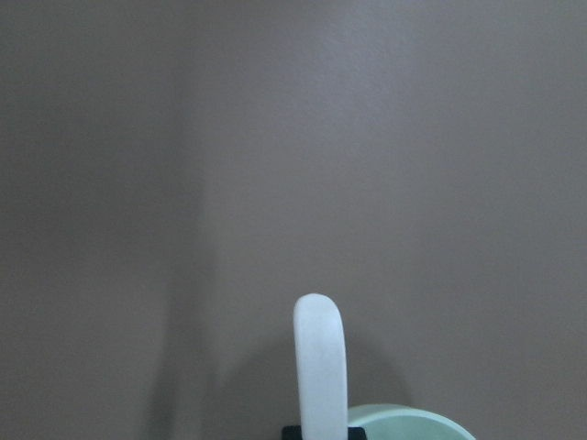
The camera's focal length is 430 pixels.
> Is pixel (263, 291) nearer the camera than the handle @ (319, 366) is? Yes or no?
no
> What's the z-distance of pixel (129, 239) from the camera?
24.0 cm
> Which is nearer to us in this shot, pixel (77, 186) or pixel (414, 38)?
pixel (77, 186)
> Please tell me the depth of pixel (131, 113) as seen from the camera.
24.5 cm
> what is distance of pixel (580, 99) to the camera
33.5 cm
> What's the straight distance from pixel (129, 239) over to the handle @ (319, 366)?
14.8 cm
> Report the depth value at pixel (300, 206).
26.7 cm
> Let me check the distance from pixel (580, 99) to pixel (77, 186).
36.7 cm
